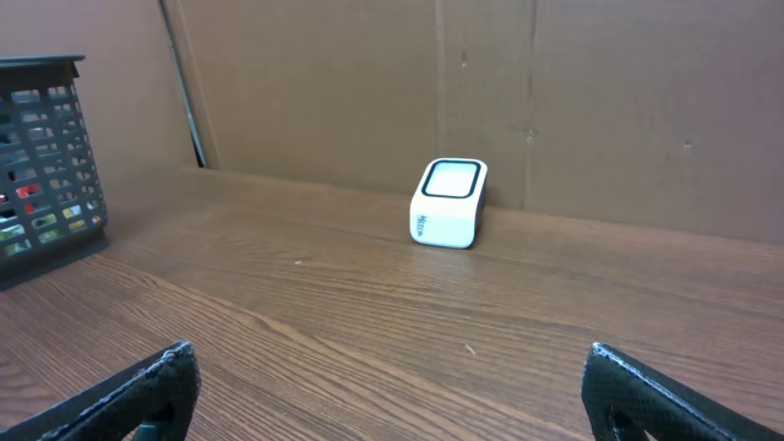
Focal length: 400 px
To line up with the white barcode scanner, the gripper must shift right.
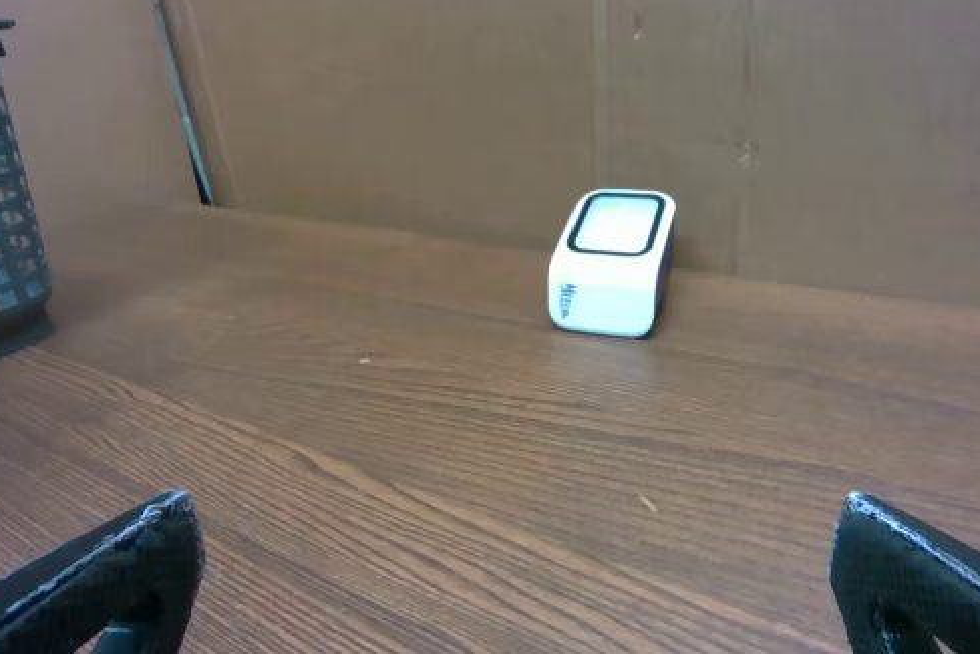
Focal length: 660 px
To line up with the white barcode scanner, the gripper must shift right.
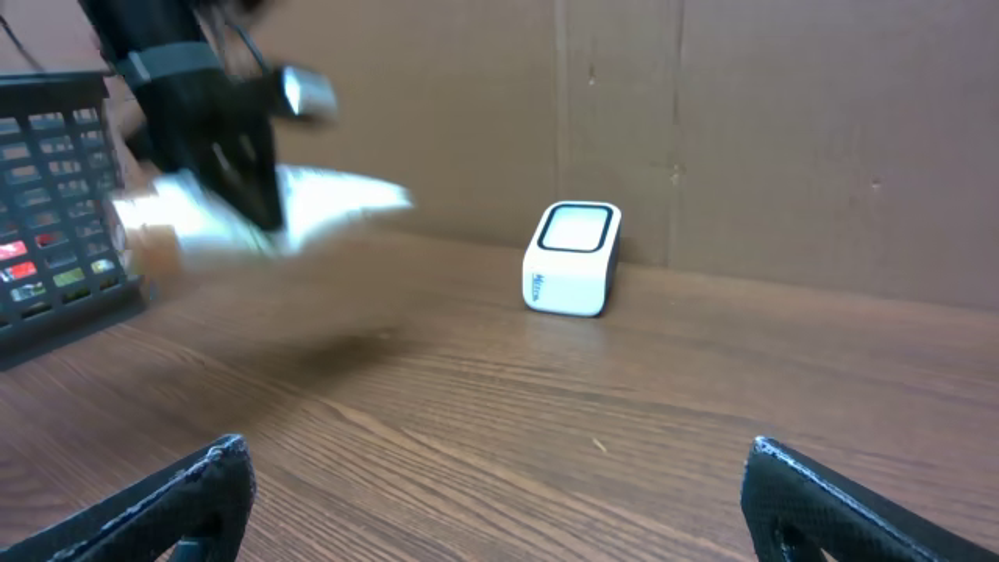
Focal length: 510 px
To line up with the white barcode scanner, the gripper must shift right.
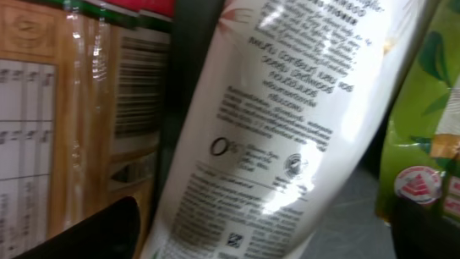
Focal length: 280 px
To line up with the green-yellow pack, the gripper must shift right.
